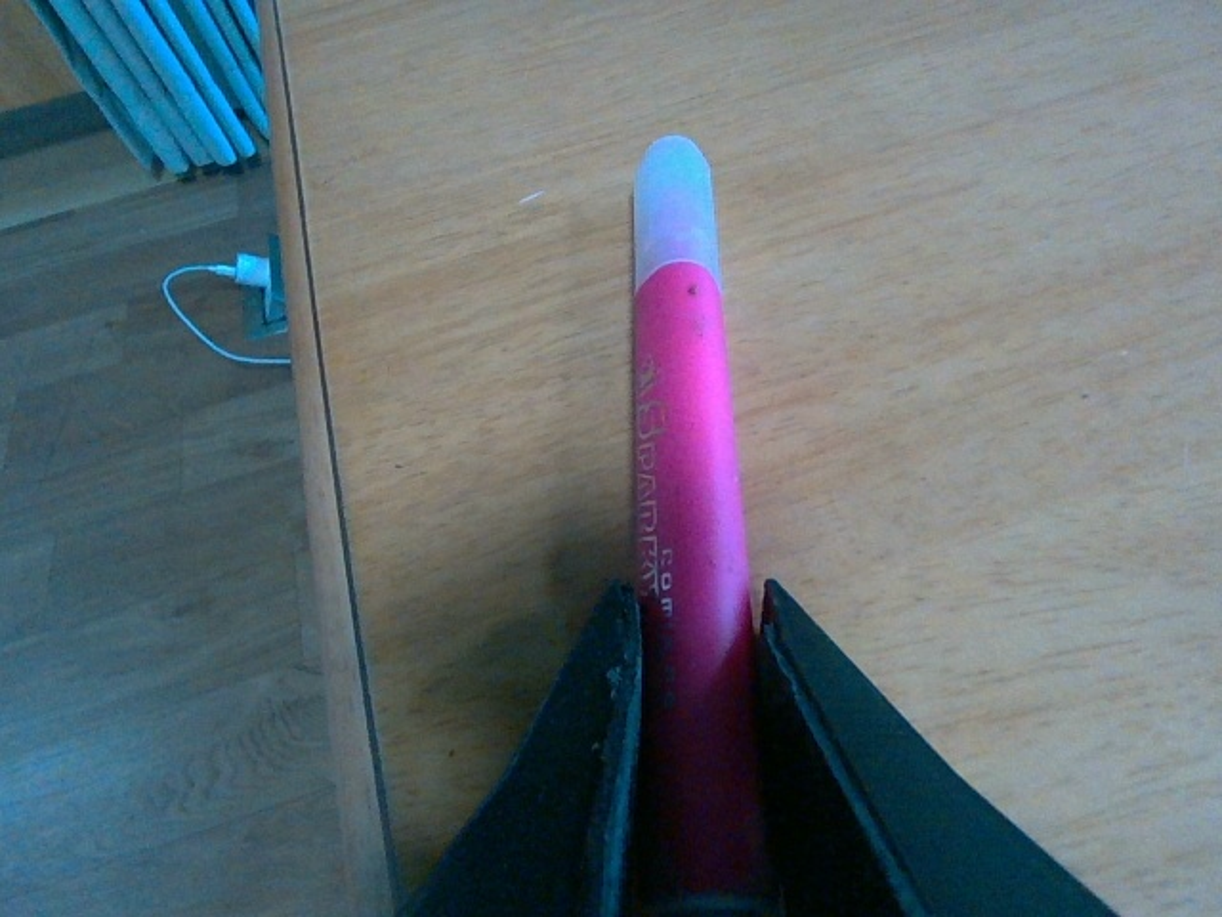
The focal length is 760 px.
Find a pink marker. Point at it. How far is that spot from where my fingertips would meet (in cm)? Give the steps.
Where the fingertips would meet: at (677, 630), depth: about 10.2 cm
Pink marker: at (701, 816), depth: about 7.9 cm
Ahead = object depth - fingertip depth = 7.9 - 10.2 = -2.3 cm
Right of the fingertips: about 0.1 cm
Down from the fingertips: about 1.5 cm
Straight-line distance = sqrt(ahead^2 + right^2 + down^2) = sqrt((-2.3)^2 + 0.1^2 + 1.5^2) = 2.7 cm
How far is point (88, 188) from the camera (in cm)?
101.4
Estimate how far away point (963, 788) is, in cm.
6.3
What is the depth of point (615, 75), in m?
0.182
